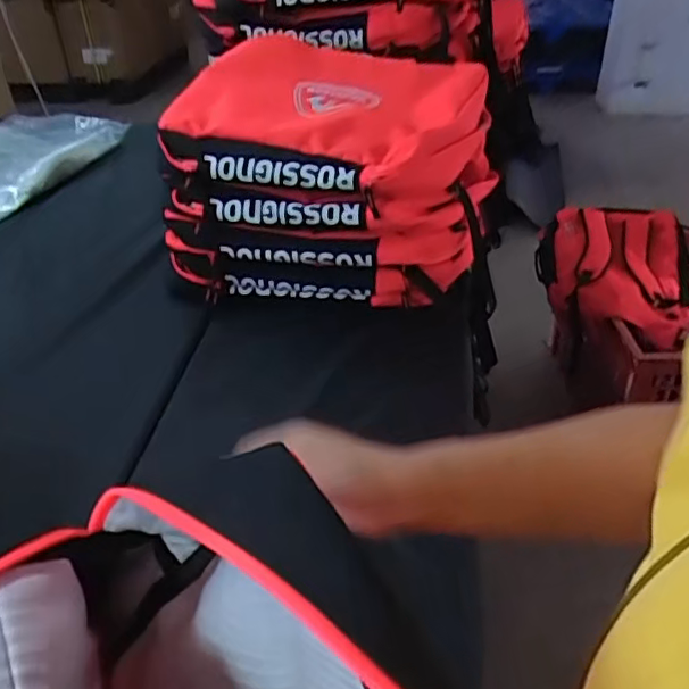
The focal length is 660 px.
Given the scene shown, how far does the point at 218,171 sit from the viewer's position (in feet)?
3.23

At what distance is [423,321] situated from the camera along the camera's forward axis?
1068 mm

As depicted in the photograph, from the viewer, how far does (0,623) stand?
267mm

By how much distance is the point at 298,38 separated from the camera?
127.0 centimetres

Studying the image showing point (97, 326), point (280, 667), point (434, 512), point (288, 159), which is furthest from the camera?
point (97, 326)

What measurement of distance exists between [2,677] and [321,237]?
0.81 m

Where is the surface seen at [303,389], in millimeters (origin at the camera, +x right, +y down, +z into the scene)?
(-61, 66, 967)

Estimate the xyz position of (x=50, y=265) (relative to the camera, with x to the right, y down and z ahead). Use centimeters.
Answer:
(-66.7, -17.9, 149.8)

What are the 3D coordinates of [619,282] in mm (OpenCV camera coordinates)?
(724, -163, 1742)

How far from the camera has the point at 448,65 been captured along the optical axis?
3.930ft

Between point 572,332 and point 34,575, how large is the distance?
5.645 feet

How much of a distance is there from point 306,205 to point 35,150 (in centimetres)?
110.7

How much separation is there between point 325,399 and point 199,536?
2.355 feet

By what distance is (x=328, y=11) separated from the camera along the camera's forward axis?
126.2 cm

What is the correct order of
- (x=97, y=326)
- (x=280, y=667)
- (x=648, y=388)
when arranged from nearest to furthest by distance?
(x=280, y=667) → (x=97, y=326) → (x=648, y=388)

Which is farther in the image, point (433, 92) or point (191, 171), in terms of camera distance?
point (433, 92)

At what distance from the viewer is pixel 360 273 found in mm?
1012

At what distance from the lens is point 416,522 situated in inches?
16.88

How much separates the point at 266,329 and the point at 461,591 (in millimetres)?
632

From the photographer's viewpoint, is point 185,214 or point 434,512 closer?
point 434,512

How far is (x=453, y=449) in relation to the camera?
441mm

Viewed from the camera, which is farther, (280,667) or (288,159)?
(288,159)

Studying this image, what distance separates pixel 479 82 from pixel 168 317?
26.47 inches
